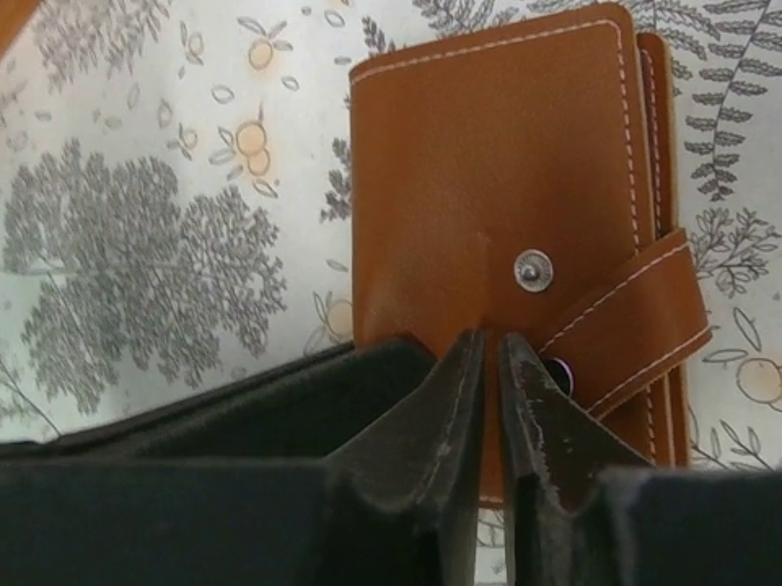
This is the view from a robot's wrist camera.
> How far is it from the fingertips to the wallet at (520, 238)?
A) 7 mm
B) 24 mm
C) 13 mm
B) 24 mm
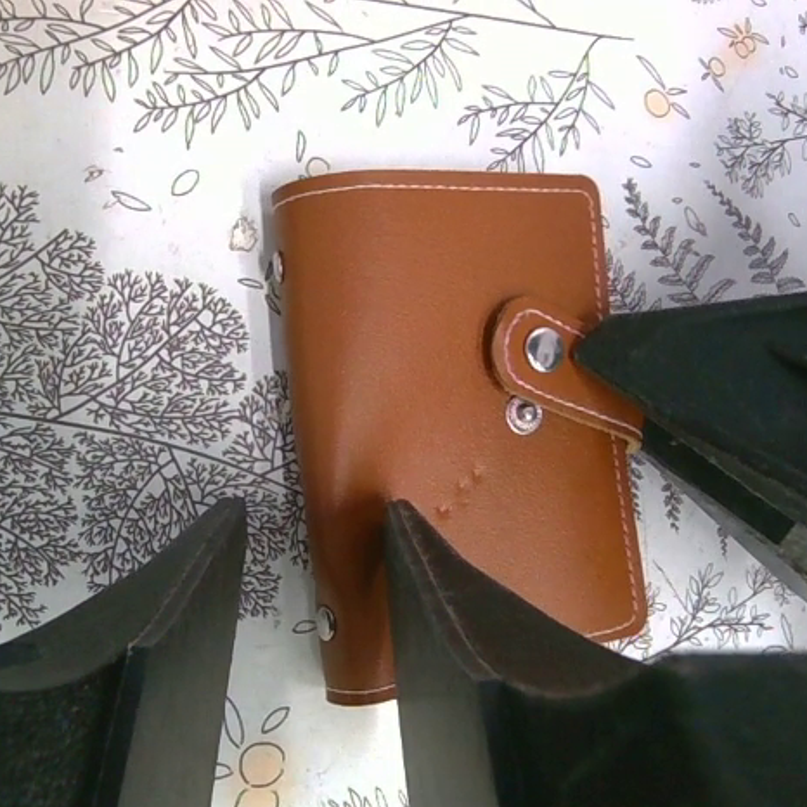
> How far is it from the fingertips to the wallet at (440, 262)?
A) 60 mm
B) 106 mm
A) 60 mm
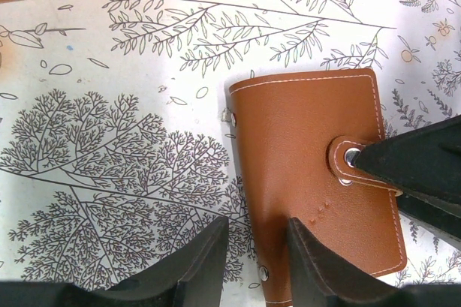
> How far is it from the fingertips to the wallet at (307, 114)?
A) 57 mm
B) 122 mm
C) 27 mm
A) 57 mm
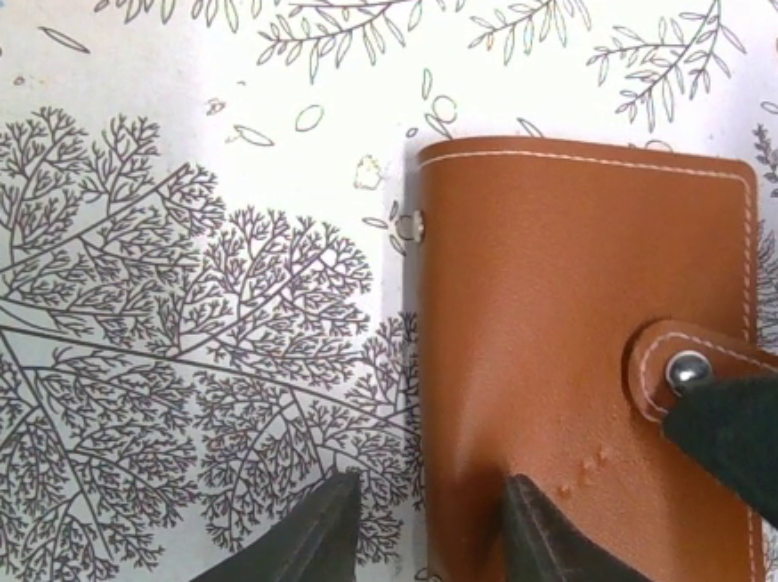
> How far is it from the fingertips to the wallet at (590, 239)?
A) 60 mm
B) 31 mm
A) 60 mm
